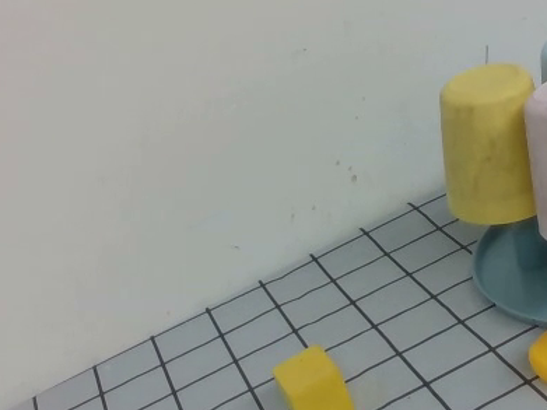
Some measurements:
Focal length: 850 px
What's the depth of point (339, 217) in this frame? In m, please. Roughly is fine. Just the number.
0.71
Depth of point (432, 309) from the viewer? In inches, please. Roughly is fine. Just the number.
23
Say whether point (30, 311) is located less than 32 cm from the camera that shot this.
No
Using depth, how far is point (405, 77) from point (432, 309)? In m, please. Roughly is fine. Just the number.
0.20
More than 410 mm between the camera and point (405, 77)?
Yes
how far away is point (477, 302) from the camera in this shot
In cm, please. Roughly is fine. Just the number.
57
